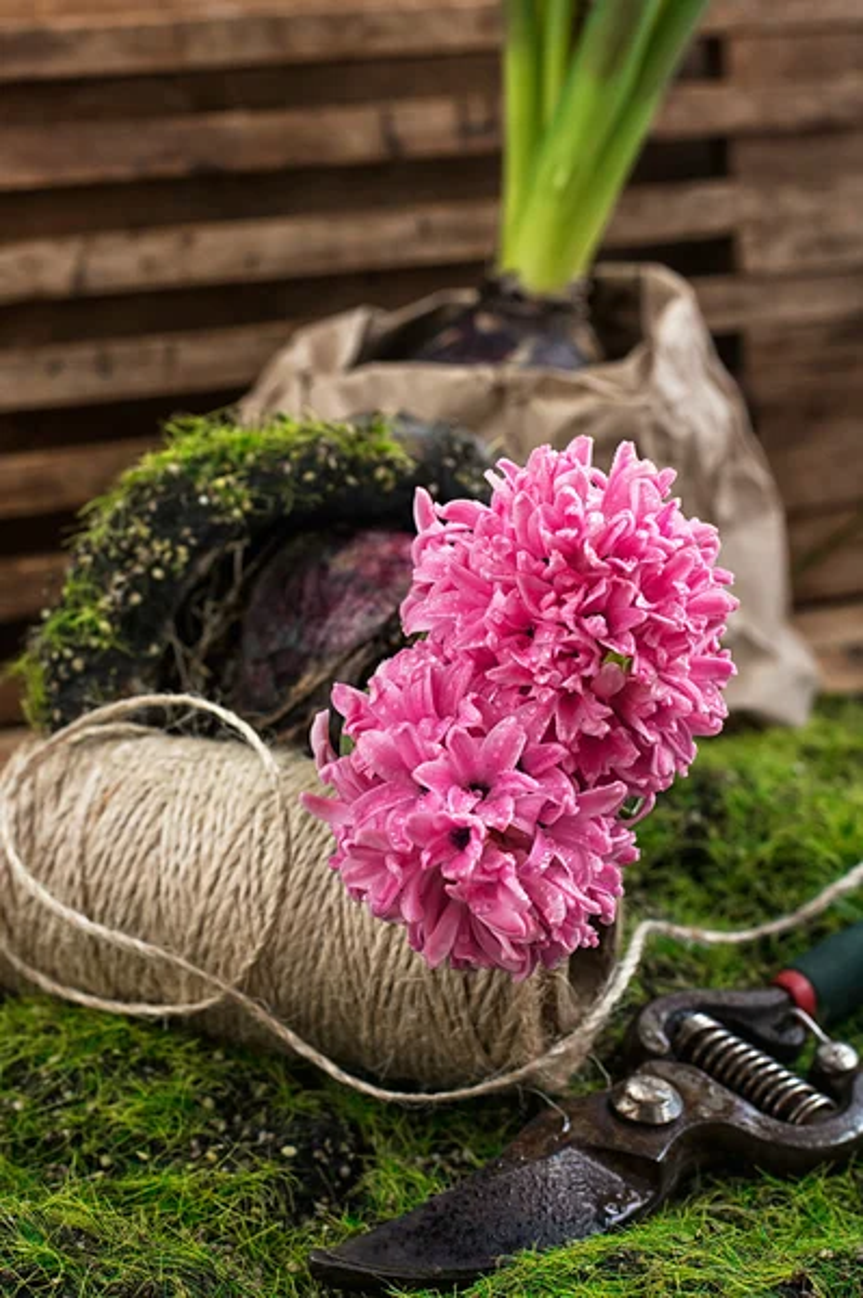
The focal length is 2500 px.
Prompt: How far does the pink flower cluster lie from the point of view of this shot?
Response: 56.3 centimeters.

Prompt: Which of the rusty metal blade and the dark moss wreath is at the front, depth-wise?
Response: The rusty metal blade.

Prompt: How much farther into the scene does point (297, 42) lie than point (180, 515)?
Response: 26.4 centimeters.

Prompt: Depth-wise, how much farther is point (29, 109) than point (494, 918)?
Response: 40.2 centimeters.

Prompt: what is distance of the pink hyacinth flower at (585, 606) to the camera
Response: 55.7 centimeters.

